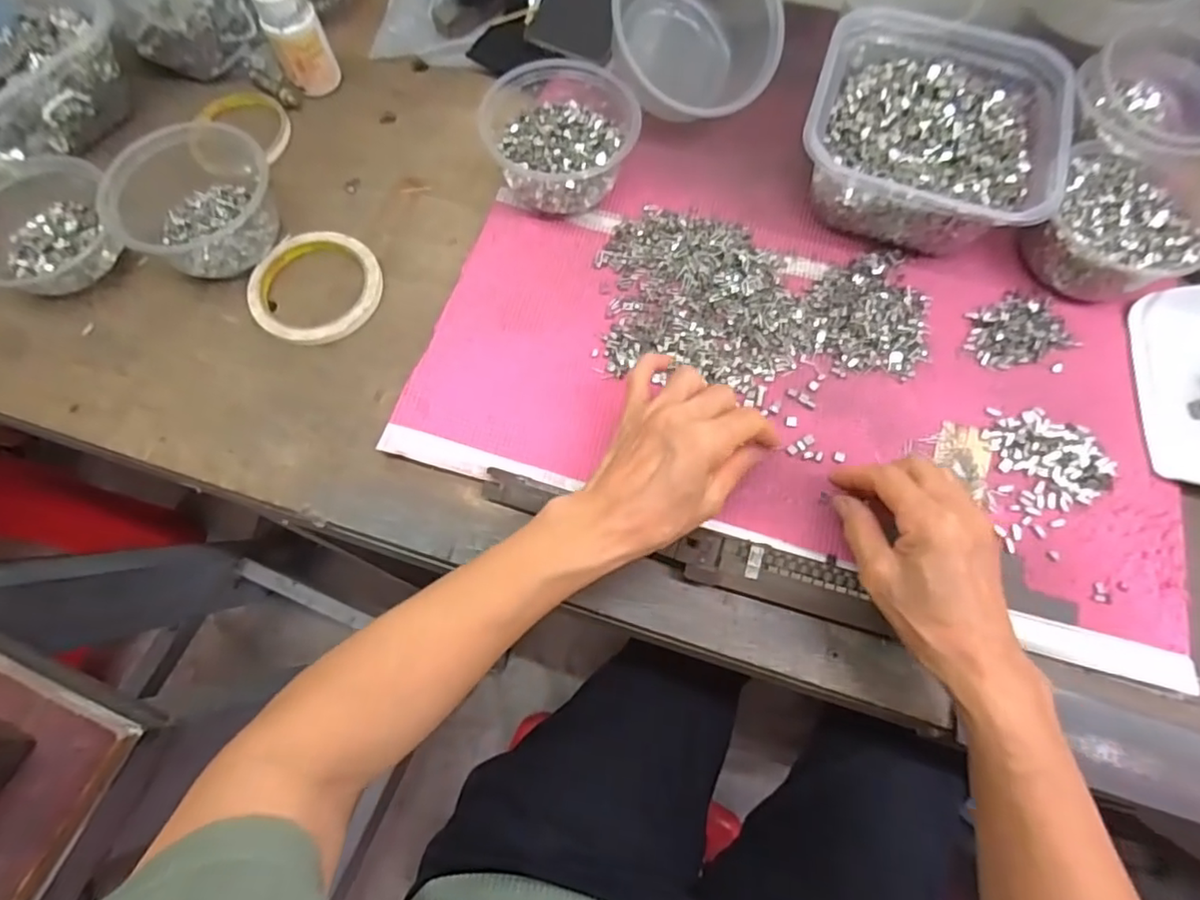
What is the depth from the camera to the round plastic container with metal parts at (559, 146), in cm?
48.0
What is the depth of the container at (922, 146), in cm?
46.1
